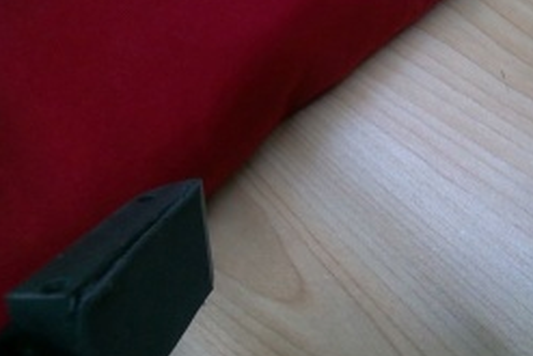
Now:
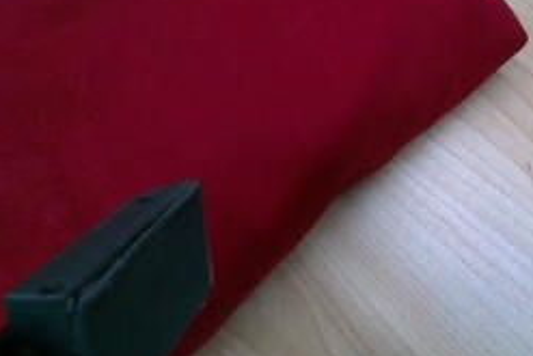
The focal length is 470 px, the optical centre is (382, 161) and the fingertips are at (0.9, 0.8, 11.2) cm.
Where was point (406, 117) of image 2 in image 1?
[361, 32]
